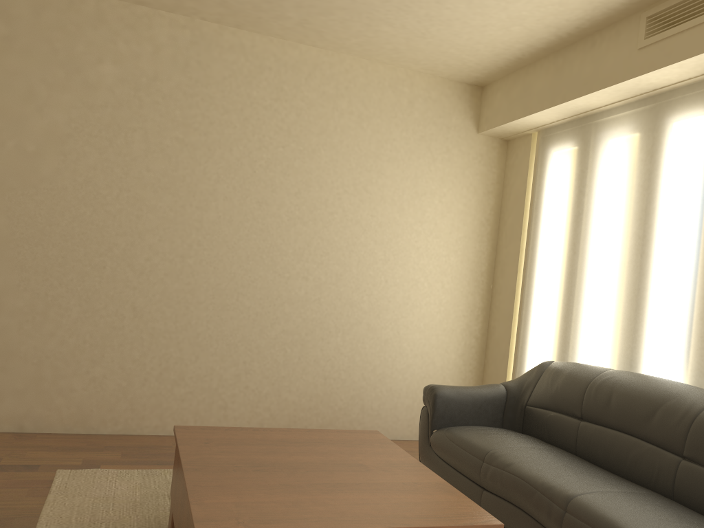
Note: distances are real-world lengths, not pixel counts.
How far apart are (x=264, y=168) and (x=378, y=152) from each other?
94 centimetres

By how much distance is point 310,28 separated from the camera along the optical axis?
4.34 m

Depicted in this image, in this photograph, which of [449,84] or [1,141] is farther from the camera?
[449,84]

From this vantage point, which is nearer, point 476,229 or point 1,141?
point 1,141

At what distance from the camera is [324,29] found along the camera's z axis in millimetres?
4324

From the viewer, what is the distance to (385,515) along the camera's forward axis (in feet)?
6.79

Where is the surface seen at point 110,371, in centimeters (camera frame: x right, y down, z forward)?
(-168, 75, 424)

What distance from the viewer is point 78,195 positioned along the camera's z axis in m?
4.16

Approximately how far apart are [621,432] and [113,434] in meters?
3.26

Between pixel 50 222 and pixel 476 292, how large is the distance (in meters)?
3.32

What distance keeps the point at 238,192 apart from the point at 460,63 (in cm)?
196

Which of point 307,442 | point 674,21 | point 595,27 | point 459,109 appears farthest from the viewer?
point 459,109

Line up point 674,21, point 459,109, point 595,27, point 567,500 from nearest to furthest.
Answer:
point 567,500 < point 674,21 < point 595,27 < point 459,109

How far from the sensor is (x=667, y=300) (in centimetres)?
348

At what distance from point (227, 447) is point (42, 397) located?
214cm

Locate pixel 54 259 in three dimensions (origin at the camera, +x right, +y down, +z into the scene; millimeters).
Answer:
(-2007, -30, 4115)

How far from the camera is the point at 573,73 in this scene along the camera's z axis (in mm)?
4054

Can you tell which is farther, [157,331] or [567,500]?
[157,331]

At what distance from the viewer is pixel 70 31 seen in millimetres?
4125

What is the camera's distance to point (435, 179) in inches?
199

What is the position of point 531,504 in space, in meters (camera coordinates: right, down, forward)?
(0.81, 1.10, 2.77)

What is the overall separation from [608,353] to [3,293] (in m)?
3.94

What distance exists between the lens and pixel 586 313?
4.09 meters
